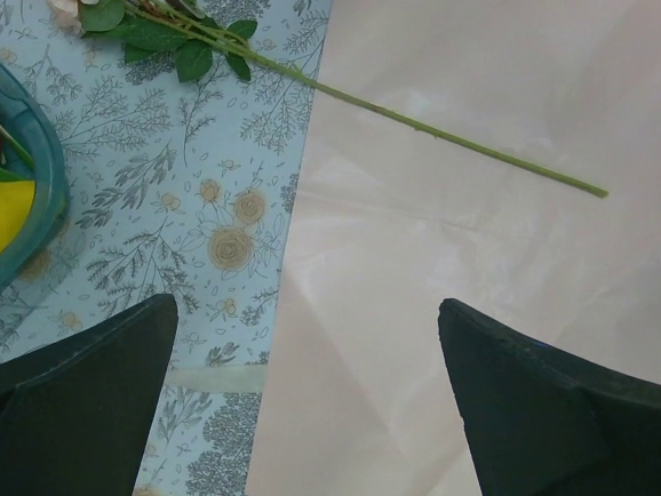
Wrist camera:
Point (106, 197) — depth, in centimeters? Roughly 39.5 cm.
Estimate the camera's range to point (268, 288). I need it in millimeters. The depth is 399 mm.
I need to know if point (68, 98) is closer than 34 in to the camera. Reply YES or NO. YES.
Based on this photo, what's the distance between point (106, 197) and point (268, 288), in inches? Just about 6.6 in.
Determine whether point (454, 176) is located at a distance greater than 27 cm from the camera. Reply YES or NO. YES.
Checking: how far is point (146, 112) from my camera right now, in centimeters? 40.1 cm or so.
